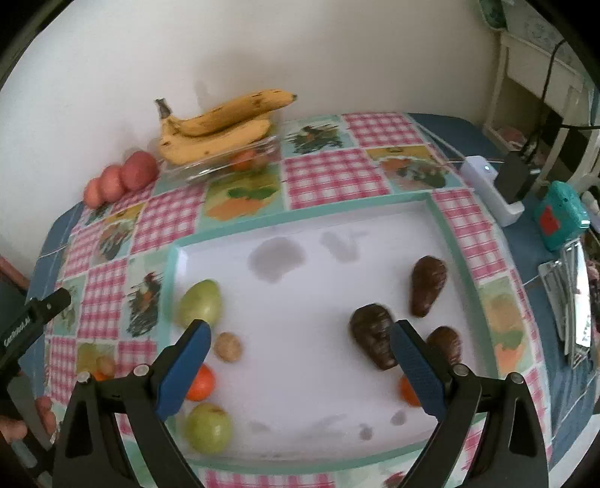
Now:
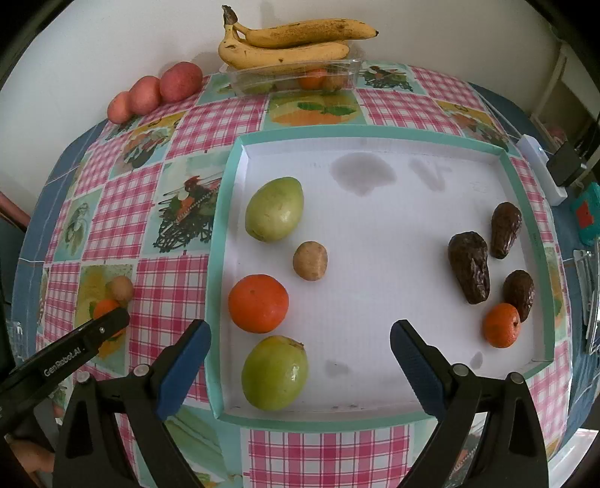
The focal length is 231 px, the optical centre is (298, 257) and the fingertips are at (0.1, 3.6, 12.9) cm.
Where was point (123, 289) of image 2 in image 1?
[108, 367]
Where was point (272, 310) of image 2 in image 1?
[201, 385]
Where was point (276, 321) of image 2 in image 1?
[205, 393]
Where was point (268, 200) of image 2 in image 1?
[188, 305]
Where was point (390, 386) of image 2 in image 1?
[307, 441]
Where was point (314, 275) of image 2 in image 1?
[229, 358]
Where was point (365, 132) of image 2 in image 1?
[275, 220]
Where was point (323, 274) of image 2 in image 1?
[239, 357]
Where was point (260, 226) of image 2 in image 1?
[185, 325]
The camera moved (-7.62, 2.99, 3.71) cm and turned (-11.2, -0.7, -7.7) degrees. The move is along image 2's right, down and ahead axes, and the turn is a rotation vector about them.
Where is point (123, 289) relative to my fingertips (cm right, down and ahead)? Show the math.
In image 1: (108, 367)
Lens distortion: too large to triangulate
Depth ~ 16.9 cm
Right of the camera ~ -16.4 cm
Down from the camera ~ 3.0 cm
From the fingertips = (right, down, depth) - fingertips = (-16.4, 3.0, 16.9) - (0.1, 3.6, 12.9) = (-16.5, -0.6, 4.0) cm
Would the fingertips close on that exact spot? no
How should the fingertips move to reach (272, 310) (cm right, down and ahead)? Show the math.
In image 1: (201, 385)
Lens distortion: too large to triangulate
Depth ~ 13.7 cm
Right of the camera = (x - centre x) * depth / focal length = (272 - 298) * 13.7 / 231 = -1.5 cm
Down from the camera = (y - centre y) * depth / focal length = (310 - 257) * 13.7 / 231 = 3.1 cm
From the fingertips = (right, down, depth) - fingertips = (-1.5, 3.1, 13.7) - (0.1, 3.6, 12.9) = (-1.6, -0.5, 0.8) cm
Would the fingertips close on that exact spot? maybe
